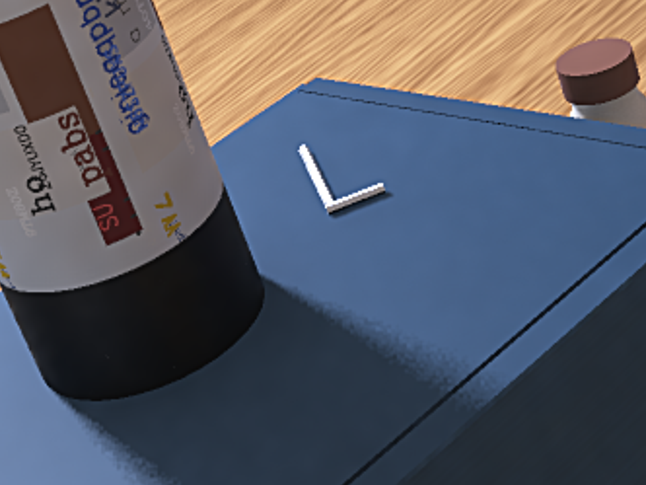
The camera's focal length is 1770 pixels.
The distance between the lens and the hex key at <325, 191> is 602mm.
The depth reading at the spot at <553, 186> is 562mm.
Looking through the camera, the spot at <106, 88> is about 494mm away.
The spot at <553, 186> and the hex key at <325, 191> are 83mm apart.
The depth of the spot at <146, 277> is 517mm.
